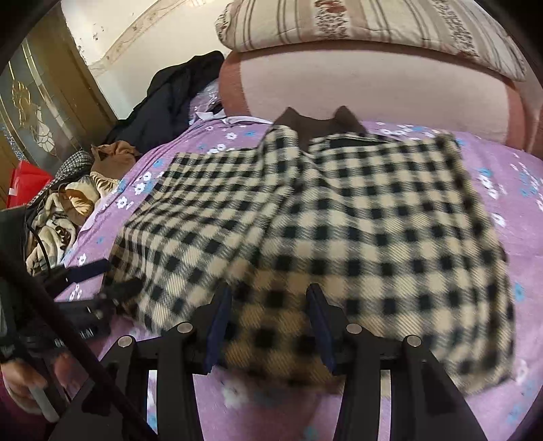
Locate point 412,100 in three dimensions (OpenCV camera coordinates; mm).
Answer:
(276, -255, 264)

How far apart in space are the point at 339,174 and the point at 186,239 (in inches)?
6.57

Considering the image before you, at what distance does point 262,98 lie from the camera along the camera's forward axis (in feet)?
1.287

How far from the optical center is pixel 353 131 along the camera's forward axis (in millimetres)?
235

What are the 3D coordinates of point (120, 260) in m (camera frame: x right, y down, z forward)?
(-0.189, 0.035, 0.216)

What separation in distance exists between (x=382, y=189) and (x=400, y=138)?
16.9cm

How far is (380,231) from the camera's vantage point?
156 mm

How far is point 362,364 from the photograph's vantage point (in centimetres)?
5.5

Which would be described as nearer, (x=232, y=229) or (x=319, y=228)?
(x=319, y=228)

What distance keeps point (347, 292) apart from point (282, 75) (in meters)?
0.424

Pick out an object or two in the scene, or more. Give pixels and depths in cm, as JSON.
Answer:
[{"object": "garment", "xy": [339, 210], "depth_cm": 17.3}, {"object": "collar", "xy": [305, 125], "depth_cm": 28.5}]

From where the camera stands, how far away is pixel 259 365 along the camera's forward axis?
0.117 meters

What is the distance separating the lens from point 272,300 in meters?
0.136

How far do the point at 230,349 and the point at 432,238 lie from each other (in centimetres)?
17.5

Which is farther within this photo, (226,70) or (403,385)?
(226,70)

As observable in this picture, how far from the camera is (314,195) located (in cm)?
18.5

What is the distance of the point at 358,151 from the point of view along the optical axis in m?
0.215

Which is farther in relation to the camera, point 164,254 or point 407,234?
point 164,254
